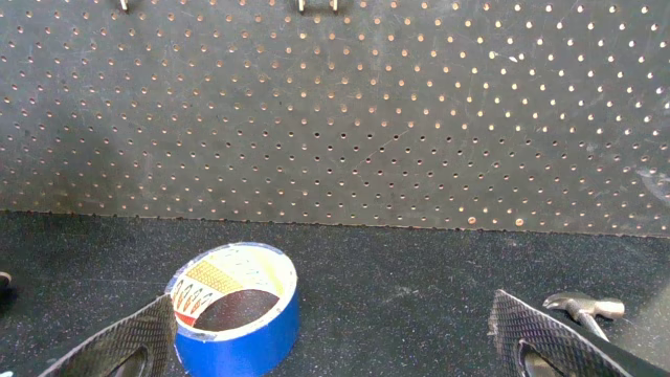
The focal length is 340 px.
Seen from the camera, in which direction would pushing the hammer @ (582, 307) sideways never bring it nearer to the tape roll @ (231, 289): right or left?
Right.
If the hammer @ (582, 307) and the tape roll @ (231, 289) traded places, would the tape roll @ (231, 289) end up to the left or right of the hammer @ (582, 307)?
Right.
